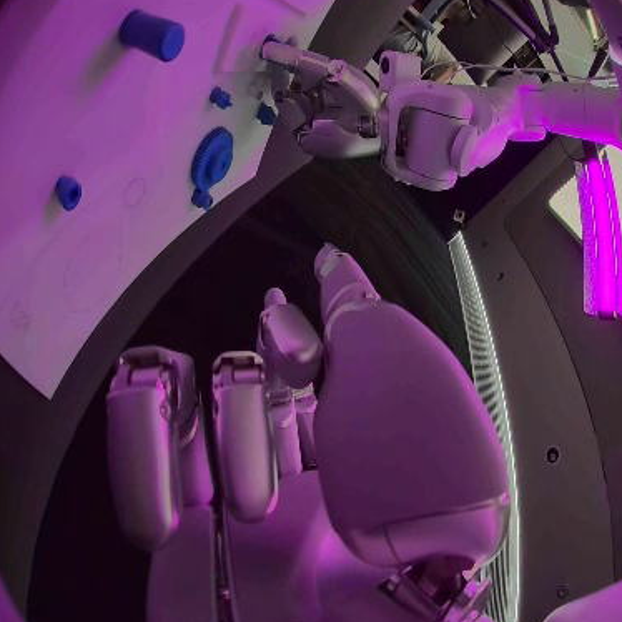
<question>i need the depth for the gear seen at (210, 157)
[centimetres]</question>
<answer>21 cm</answer>
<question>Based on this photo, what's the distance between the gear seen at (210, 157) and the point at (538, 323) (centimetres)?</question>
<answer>199 cm</answer>
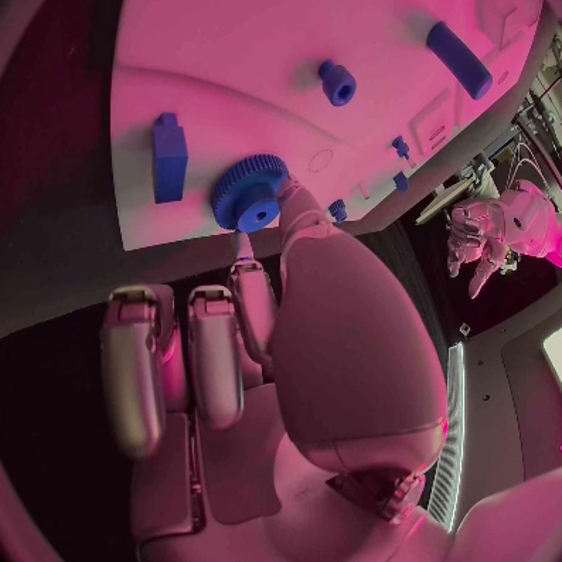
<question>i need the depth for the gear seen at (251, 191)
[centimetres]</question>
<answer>12 cm</answer>
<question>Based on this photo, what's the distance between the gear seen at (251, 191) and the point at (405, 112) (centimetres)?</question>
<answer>15 cm</answer>
